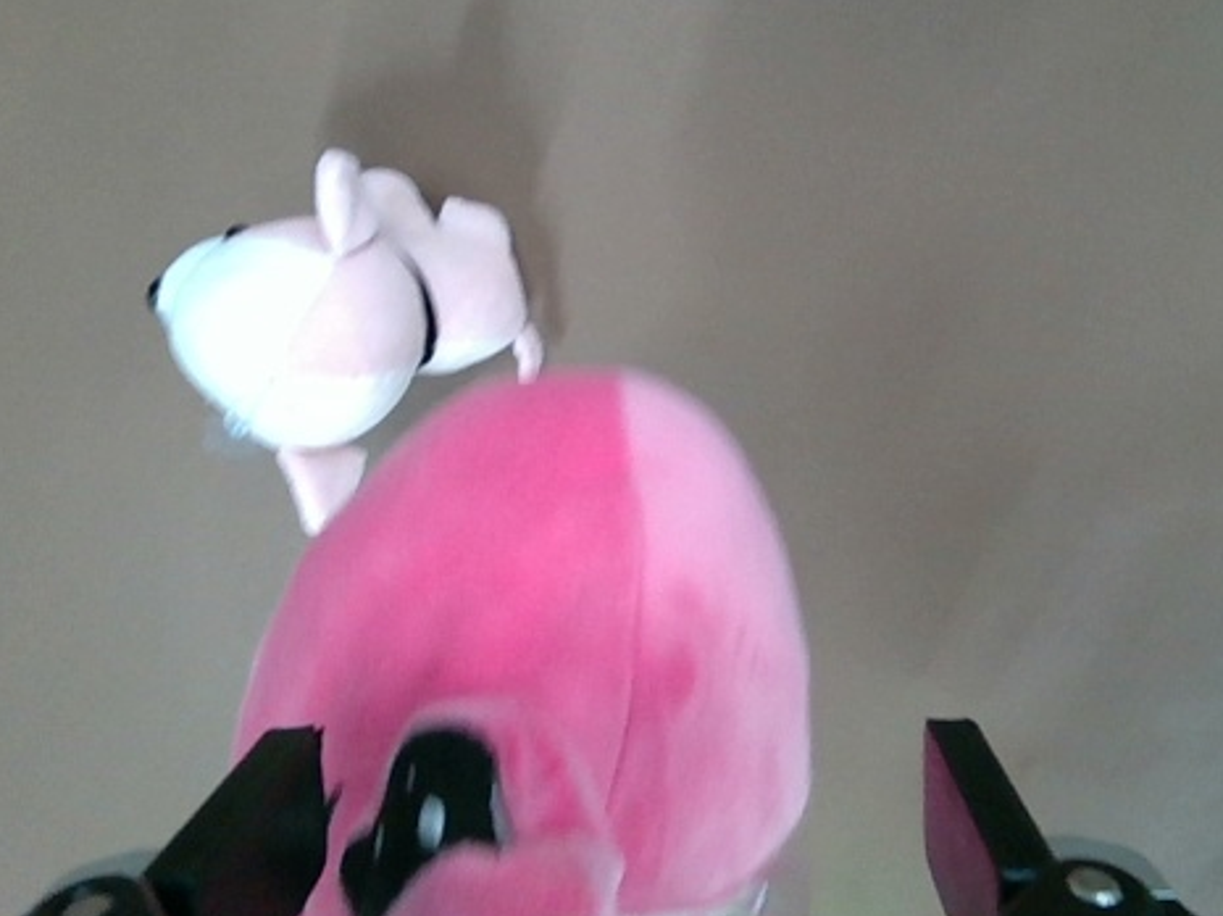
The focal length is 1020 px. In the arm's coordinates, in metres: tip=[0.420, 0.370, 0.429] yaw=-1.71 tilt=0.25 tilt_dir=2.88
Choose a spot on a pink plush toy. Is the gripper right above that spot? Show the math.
Pink plush toy: pixel (540, 640)
Where the gripper would land: (637, 613)
Gap right in the image ≈ -0.018 m
Gap up in the image ≈ -0.001 m
Image right, in the arm's axes = (cos(yaw), sin(yaw)) = (cos(-1.71), sin(-1.71)) = (-0.139, -0.990)
Image up, in the arm's axes = (-sin(yaw), cos(yaw)) = (0.990, -0.139)
Move = gap right × image right + gap up × image up = -0.018 × (-0.139, -0.990) + (-0.001) × (0.990, -0.139) = (0.002, 0.018) m
Goal = tip + move = (0.420, 0.370) + (0.002, 0.018) = (0.422, 0.388) m
Distance to move = √(0.002² + 0.018²) = 0.018 m
Lined up (within 0.02 m)? 0.018 < 0.02, so yes
